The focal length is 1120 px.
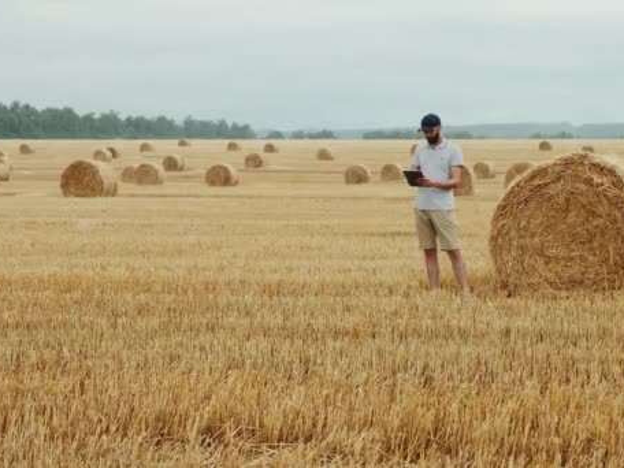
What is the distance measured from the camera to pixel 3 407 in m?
6.01

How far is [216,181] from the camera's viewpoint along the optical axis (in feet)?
115

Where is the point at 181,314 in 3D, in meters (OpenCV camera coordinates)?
(-1.11, 0.68, 9.59)

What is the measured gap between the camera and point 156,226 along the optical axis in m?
19.9

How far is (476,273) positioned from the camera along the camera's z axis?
13.2m

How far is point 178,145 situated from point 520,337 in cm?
6674

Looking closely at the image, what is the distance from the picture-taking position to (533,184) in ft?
39.5

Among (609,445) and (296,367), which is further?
(296,367)

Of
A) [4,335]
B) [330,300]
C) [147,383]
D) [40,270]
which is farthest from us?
[40,270]

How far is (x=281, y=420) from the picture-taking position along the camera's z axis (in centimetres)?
578

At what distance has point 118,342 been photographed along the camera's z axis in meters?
8.08

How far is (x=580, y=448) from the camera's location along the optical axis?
214 inches

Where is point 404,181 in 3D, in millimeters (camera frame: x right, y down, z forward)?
(3113, -1776, 37755)

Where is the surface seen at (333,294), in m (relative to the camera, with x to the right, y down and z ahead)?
(0.21, 0.60, 11.00)

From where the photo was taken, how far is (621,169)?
11.6 meters

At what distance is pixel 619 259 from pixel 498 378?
4.88m

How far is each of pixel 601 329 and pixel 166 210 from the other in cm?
1624

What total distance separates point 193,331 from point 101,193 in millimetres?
21104

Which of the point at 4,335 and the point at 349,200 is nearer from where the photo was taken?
the point at 4,335

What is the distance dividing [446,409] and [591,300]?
516 centimetres

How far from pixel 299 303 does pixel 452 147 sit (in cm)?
224

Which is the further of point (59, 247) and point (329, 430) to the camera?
point (59, 247)

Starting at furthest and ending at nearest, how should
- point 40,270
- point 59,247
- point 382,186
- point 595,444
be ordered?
point 382,186, point 59,247, point 40,270, point 595,444
